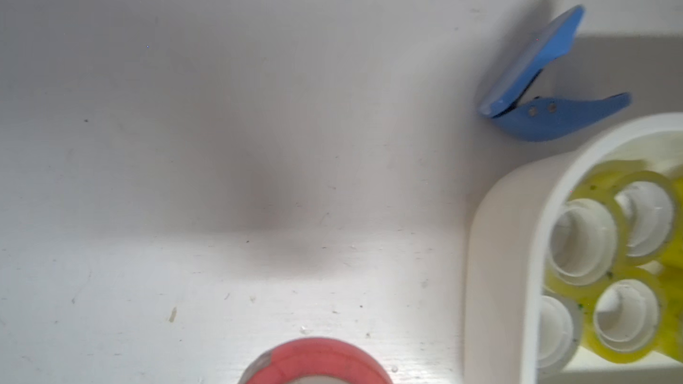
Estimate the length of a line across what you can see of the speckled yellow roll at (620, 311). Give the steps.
Real span ≈ 4.8 cm
Opposite edges: (609, 361), (631, 267)
Span in pixels = √((631 - 609)² + (361 - 267)²) = 97 px
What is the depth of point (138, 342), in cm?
16.9
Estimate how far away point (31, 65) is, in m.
0.153
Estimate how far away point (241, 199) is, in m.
0.165
